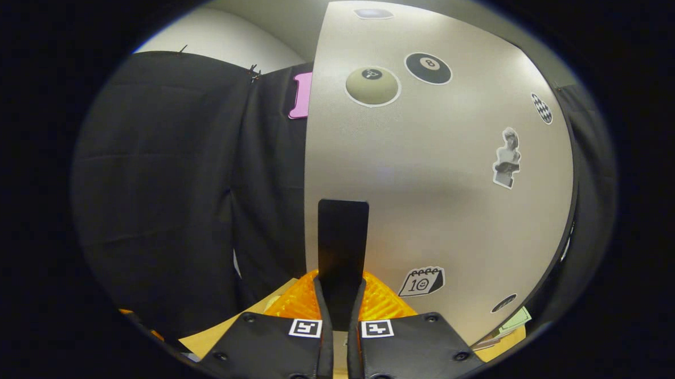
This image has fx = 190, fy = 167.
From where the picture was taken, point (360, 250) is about 103 mm away.
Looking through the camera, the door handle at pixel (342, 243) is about 105 mm away.
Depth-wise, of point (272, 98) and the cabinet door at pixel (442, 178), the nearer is the cabinet door at pixel (442, 178).
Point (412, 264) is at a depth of 132 mm.
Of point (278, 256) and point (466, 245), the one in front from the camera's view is point (466, 245).
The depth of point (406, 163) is 128 mm.
